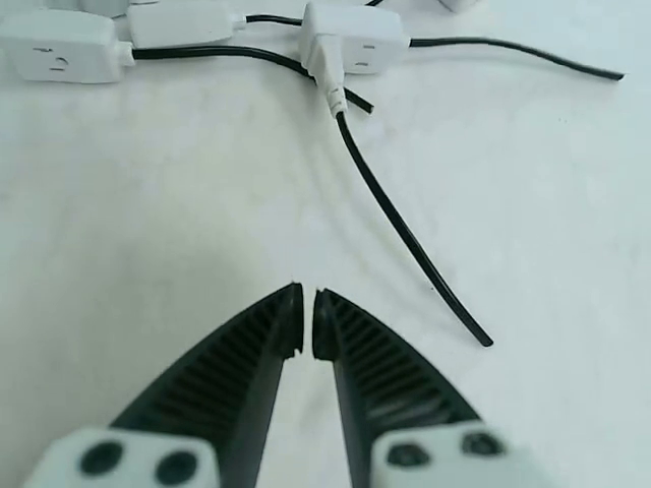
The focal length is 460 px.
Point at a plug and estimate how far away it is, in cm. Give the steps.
Pixel: (161, 24)
Endpoints: (129, 24), (245, 24)
Size in the image = 245 - 129 = 116 px
Actual size: about 6.2 cm
Distance from the camera = focal length * actual size / size in the image = 460 * 6.2 / 116 = 24.6 cm
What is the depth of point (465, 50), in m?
0.285
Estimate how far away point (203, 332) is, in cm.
19.9
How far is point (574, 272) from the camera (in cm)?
23.1
